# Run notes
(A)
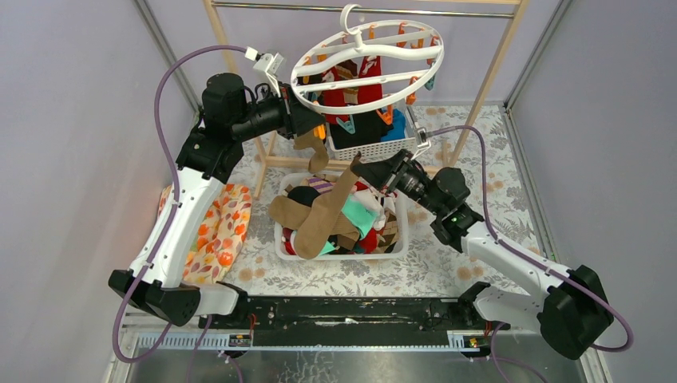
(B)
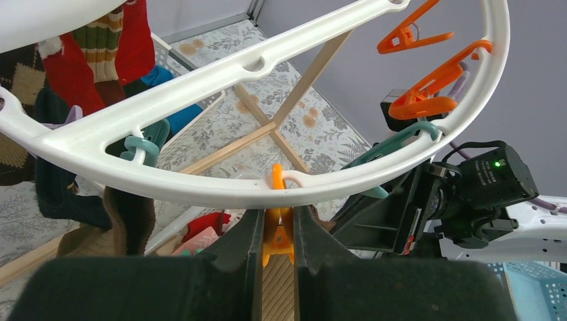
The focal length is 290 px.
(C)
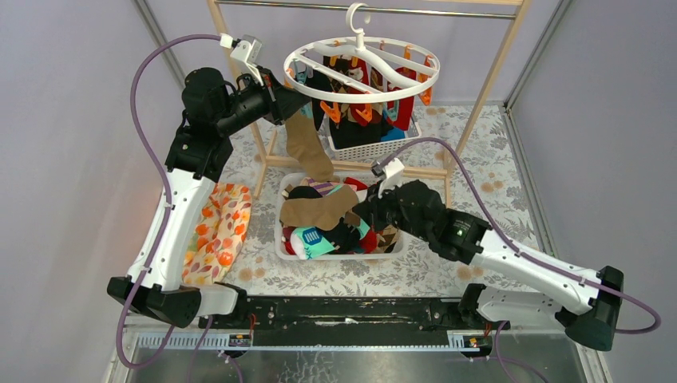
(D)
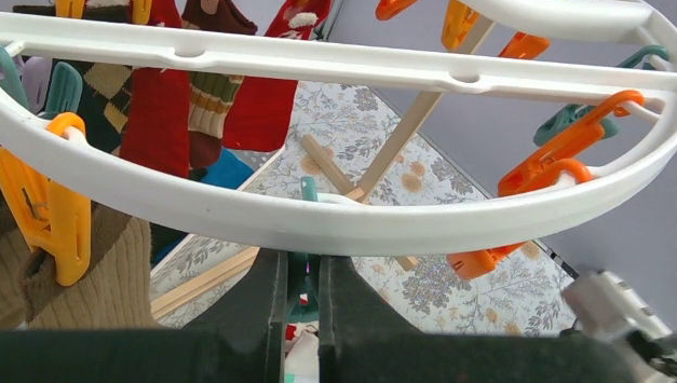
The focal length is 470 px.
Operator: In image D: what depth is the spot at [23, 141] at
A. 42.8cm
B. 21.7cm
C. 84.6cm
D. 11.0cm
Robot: D. 11.0cm
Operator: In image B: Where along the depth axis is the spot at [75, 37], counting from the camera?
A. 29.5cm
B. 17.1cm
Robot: A. 29.5cm
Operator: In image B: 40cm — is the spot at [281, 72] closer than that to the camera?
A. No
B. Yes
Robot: A. No
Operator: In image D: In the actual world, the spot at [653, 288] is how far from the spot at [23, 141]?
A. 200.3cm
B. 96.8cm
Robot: B. 96.8cm
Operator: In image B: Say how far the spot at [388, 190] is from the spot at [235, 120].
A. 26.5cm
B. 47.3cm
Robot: B. 47.3cm
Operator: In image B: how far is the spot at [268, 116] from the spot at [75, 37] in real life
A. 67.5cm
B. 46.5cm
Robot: B. 46.5cm
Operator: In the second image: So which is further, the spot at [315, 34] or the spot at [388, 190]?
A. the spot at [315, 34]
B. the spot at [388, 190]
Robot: B. the spot at [388, 190]
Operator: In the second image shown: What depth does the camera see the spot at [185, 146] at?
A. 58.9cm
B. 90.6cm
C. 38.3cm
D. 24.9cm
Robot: A. 58.9cm
